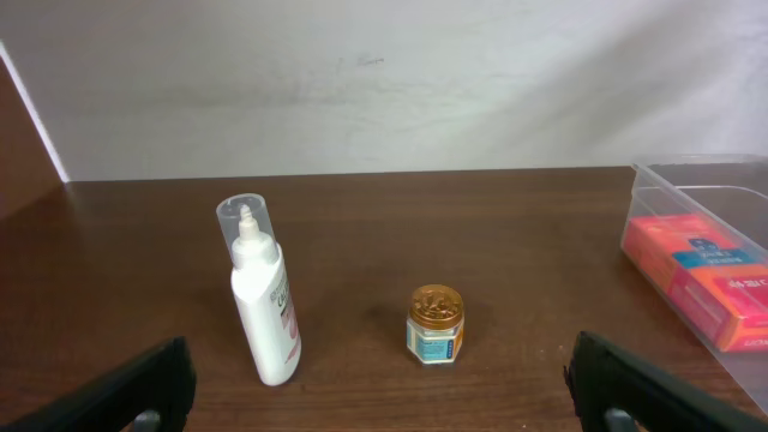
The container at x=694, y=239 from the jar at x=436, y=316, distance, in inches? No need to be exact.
That's roughly 9in.

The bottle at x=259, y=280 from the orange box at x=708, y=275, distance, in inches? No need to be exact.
That's roughly 13in.

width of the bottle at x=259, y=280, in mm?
Close to 33mm.

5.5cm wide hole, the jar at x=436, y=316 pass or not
Yes

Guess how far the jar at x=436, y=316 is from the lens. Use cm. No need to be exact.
Maybe 28cm.

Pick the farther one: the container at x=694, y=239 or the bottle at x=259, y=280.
That's the container.

